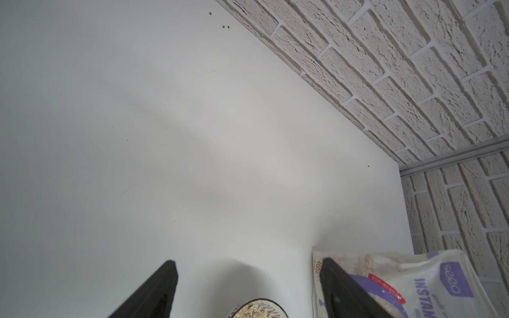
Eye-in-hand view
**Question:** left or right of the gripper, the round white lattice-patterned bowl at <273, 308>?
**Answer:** Right, I think.

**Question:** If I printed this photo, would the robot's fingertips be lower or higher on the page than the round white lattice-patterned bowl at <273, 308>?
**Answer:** In the photo, the robot's fingertips appear higher than the round white lattice-patterned bowl at <273, 308>.

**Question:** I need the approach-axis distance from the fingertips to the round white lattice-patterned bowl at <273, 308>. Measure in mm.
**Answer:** About 61mm, forward only.

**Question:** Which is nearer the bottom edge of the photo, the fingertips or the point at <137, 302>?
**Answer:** The point at <137, 302> is nearer the bottom of the photo than the fingertips.

